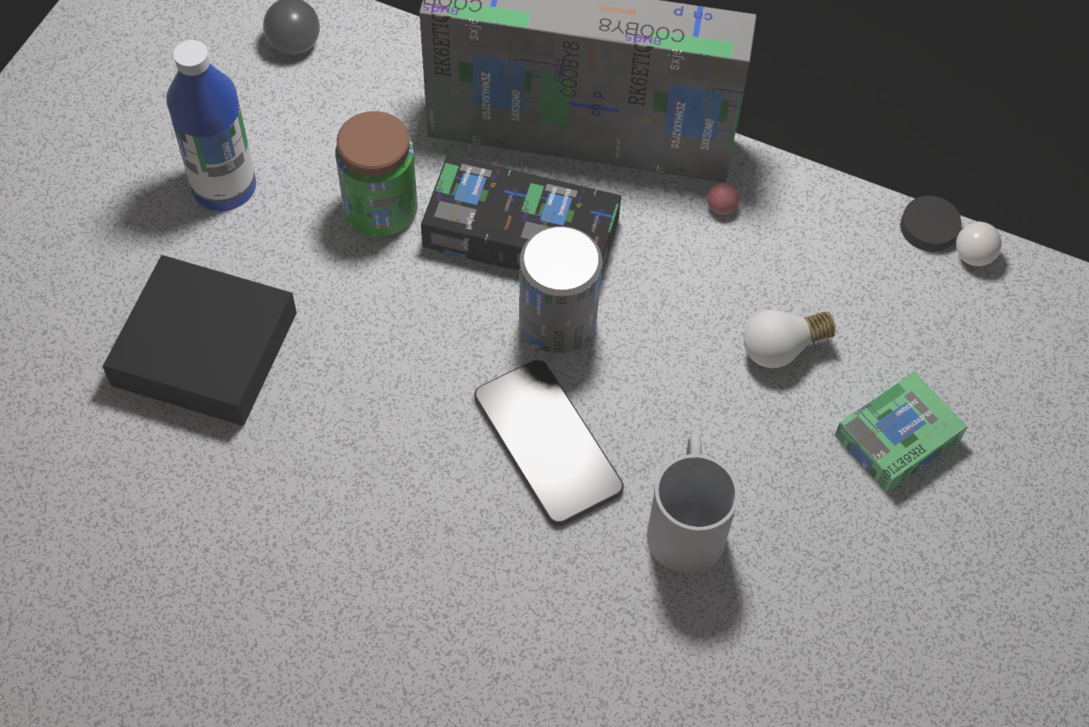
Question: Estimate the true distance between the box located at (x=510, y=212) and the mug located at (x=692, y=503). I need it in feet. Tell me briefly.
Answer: About 1.1 feet.

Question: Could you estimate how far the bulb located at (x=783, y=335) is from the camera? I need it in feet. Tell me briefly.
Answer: About 4.9 feet from the camera.

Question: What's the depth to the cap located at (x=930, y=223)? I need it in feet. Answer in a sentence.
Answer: It's about 5.2 feet away.

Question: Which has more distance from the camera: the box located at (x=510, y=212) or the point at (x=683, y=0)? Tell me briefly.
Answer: Farther: the point at (x=683, y=0)

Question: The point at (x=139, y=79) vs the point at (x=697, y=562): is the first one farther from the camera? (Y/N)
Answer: Y

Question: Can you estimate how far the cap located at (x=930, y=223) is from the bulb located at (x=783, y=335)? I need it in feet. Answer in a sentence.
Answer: They're about 0.7 feet apart.

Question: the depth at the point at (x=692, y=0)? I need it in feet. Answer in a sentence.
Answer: I'd estimate 9.4 feet.

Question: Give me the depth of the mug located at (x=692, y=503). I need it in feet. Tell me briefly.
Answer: 4.8 feet, roughly.

